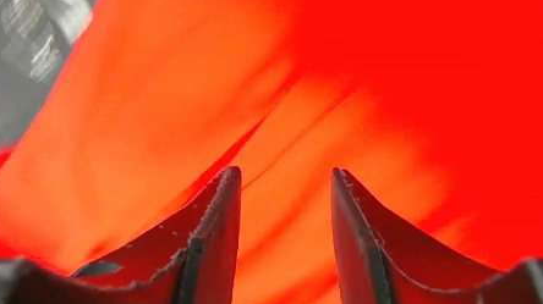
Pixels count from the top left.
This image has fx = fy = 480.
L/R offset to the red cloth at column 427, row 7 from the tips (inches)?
2.1in to the right
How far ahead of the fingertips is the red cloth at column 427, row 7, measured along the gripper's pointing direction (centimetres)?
6.7cm
